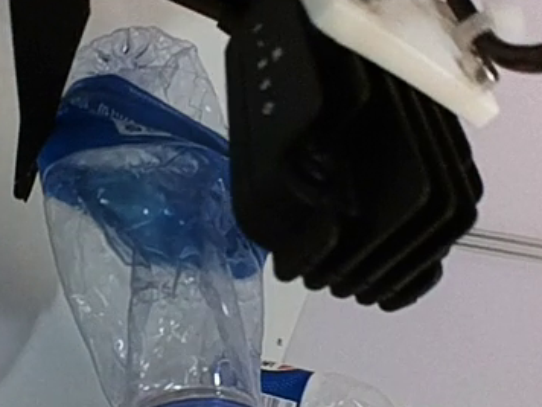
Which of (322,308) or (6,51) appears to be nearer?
(6,51)

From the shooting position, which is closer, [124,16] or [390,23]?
[390,23]

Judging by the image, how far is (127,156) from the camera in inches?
4.92

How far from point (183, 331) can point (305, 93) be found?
0.06 metres

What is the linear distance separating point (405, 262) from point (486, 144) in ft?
2.50

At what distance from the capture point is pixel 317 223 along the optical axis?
6.2 centimetres

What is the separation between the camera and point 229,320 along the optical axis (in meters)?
0.11

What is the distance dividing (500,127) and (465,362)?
358 millimetres

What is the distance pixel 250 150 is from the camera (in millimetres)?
70

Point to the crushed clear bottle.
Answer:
[159, 275]

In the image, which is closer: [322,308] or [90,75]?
[90,75]

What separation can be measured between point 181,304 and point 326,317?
77.0 centimetres

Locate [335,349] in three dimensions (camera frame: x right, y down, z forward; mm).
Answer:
(107, 232, 809)

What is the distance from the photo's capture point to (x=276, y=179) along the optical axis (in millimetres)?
63

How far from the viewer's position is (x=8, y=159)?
0.26 meters

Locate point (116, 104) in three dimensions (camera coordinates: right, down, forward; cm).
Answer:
(-4.0, -2.7, 13.2)

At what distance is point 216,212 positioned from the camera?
0.430ft

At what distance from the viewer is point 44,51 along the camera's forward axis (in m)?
0.11
